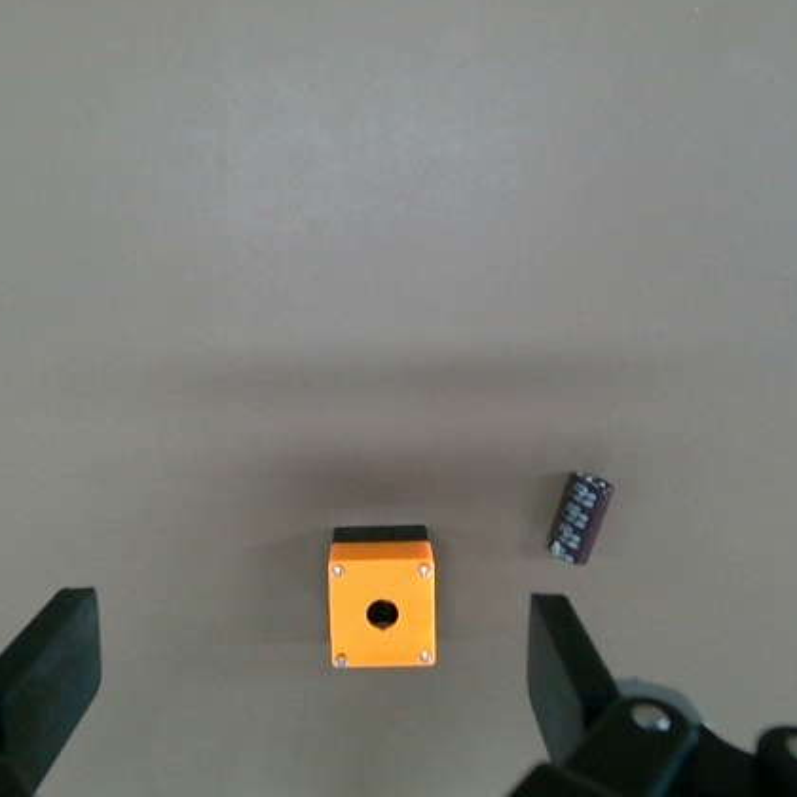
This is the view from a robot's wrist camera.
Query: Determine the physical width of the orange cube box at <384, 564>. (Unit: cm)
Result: 7.1 cm.
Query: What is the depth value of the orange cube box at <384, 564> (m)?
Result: 0.495 m.
